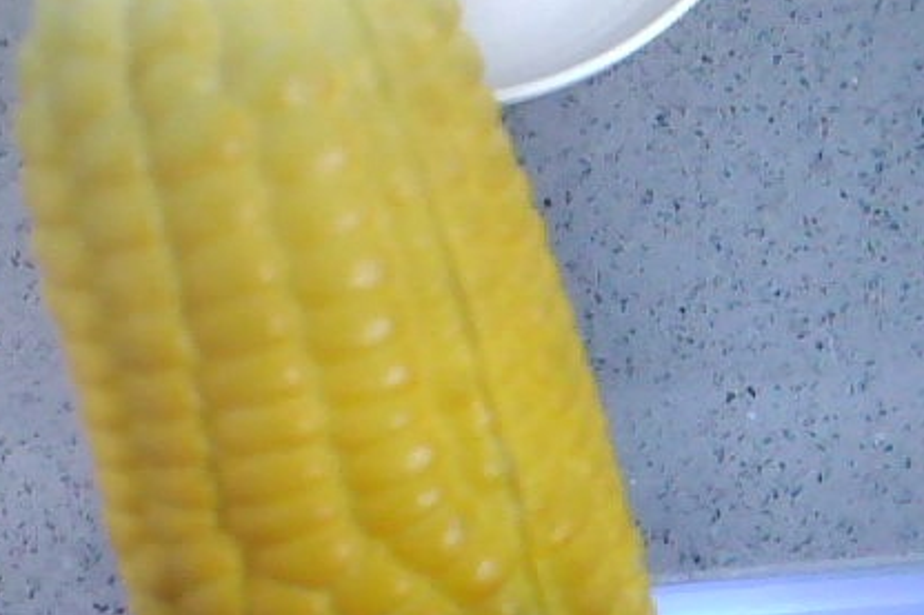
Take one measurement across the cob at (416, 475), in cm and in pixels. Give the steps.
Physical span ≈ 4.3 cm
Edges: (118, 558), (604, 423)
Apparent span = √((604 - 118)² + (558 - 423)²) = 504 px
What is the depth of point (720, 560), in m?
0.281
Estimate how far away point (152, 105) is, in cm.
8.0
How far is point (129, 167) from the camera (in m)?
0.081
